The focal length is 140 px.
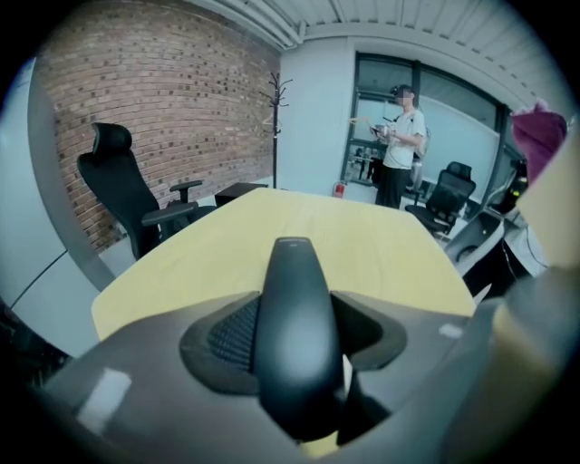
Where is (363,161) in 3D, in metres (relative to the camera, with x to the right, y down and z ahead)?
(1.166, -1.054, 1.955)

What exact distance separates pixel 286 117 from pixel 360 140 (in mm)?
1230

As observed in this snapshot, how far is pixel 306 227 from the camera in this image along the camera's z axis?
0.29 metres

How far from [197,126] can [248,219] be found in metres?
1.41

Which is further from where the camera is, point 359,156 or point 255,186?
point 359,156

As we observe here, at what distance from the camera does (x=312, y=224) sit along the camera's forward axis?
0.31 meters

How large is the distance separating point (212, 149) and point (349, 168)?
2.02m

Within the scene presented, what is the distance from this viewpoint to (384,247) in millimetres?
243

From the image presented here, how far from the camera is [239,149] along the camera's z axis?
154.7 centimetres

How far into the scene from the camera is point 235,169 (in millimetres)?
1610

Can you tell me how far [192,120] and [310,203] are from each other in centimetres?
142.5

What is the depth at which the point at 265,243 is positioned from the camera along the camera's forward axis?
240 mm

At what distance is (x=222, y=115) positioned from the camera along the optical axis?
1142 mm

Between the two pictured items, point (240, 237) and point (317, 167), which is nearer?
point (240, 237)

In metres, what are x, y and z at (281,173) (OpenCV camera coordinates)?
(-0.201, -1.001, 2.477)

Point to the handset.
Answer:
(294, 325)

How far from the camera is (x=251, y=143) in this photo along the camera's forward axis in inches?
65.97
